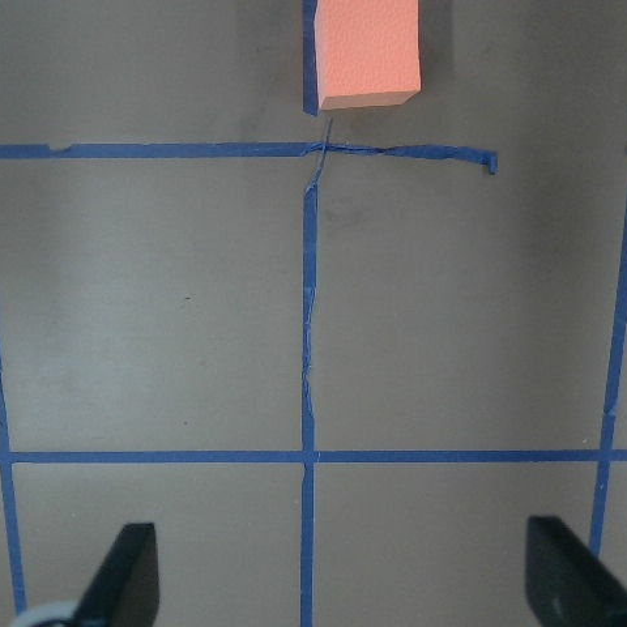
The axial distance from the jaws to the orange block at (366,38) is 0.231 m.
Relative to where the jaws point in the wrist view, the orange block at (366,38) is 0.200 m up.
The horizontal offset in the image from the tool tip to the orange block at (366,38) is 0.032 m right.
